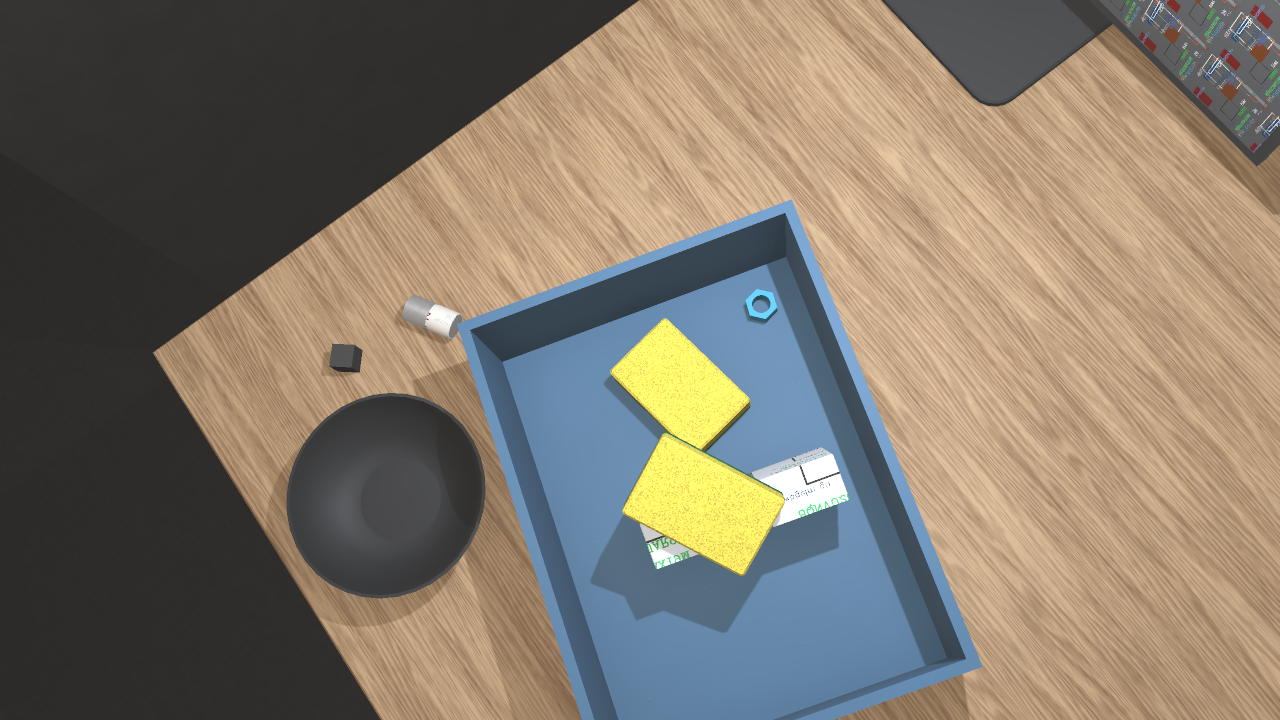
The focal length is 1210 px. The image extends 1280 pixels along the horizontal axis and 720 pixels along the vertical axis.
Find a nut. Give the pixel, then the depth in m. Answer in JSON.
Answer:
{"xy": [759, 296], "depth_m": 1.102}

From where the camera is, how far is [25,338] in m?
2.247

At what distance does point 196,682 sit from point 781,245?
1.467m

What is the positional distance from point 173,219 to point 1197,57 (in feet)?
3.723

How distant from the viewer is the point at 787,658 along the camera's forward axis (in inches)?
40.74

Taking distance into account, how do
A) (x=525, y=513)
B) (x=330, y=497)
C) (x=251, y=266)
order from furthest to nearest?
(x=251, y=266) > (x=330, y=497) > (x=525, y=513)

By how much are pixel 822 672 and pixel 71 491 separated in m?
1.635

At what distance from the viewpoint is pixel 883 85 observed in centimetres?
114.8

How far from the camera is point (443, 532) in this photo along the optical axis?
1.093 metres

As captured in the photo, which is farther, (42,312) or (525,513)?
(42,312)

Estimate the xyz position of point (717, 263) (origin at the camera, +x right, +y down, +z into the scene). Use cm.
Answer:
(6.9, -8.6, 106.9)

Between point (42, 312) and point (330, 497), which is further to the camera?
point (42, 312)

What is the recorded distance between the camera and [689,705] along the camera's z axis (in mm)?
1036

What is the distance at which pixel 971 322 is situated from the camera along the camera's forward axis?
3.561 feet

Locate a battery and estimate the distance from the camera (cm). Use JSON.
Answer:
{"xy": [432, 316], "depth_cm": 112.3}

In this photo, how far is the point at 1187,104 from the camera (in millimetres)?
1107

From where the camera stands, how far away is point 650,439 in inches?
43.06

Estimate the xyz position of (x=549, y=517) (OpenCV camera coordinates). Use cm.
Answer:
(-8.0, 14.0, 106.9)

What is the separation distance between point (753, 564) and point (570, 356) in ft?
0.832
